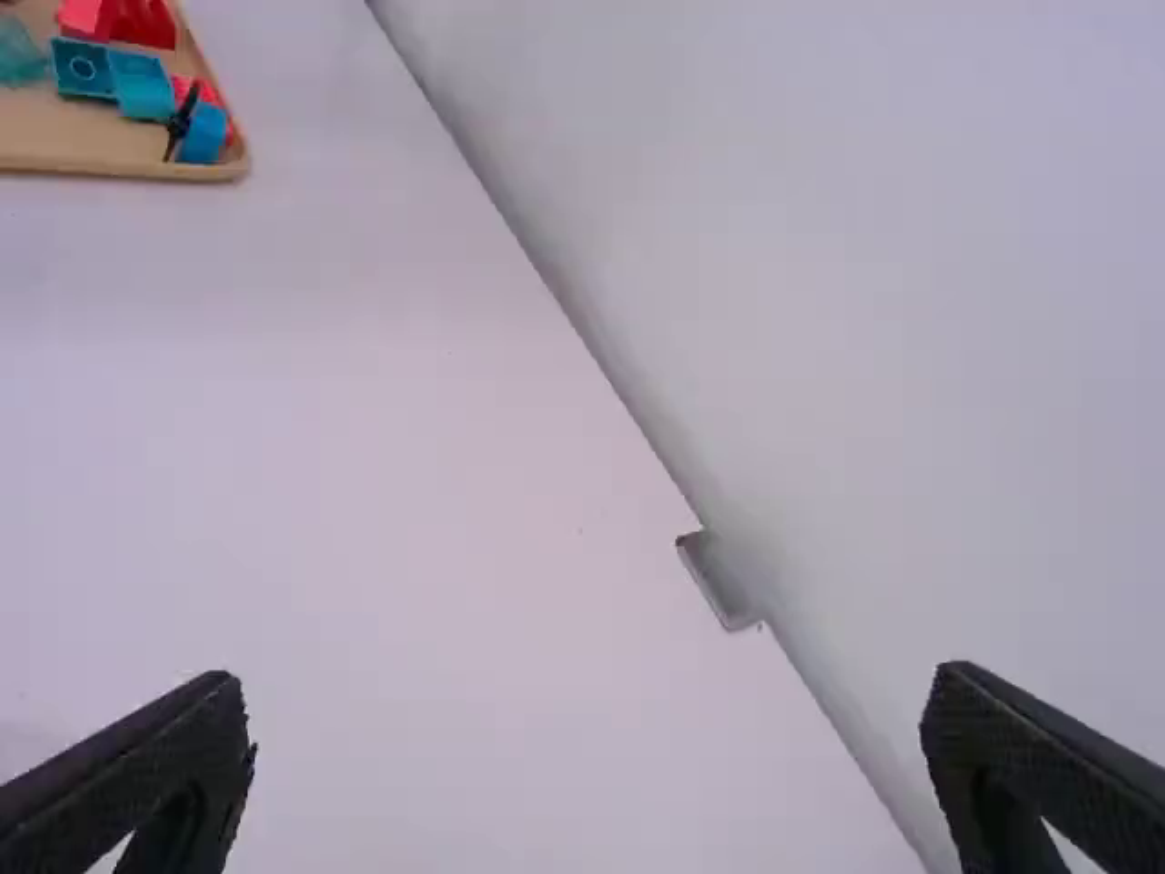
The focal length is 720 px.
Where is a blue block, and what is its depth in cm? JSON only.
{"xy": [142, 90], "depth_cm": 46.4}
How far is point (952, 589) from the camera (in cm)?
36.0
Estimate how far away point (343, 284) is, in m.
0.46
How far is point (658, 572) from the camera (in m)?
0.42
